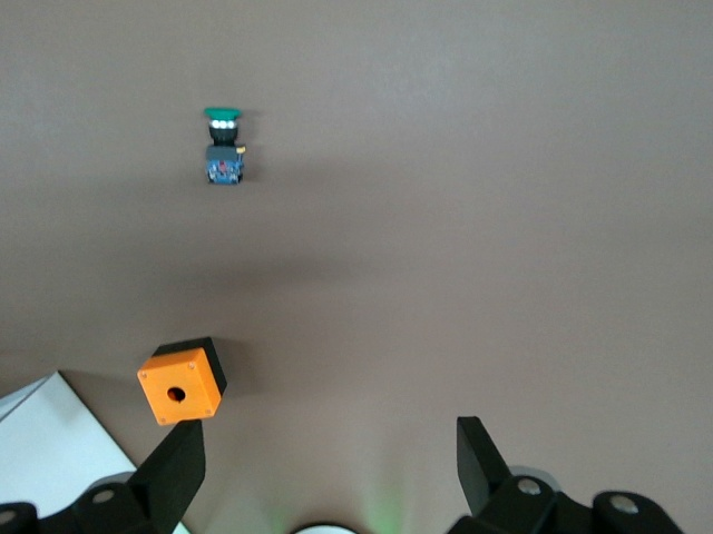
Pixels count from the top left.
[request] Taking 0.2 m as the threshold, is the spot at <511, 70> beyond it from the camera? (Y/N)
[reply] Y
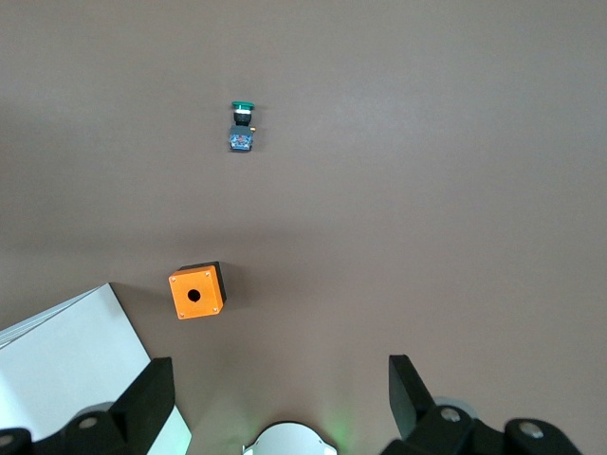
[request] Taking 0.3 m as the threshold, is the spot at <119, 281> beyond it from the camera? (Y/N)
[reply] Y
